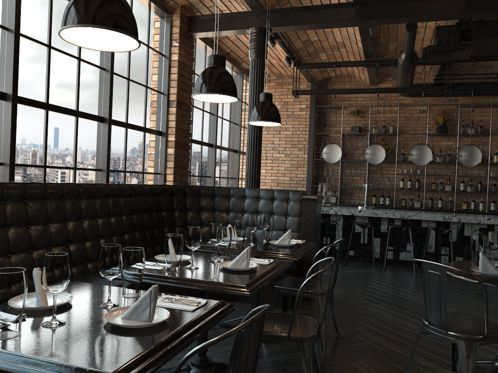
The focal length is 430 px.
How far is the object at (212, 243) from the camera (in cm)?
359.3
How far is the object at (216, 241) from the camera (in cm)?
276.1
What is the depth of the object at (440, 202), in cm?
872.3
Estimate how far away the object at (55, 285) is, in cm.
148.6
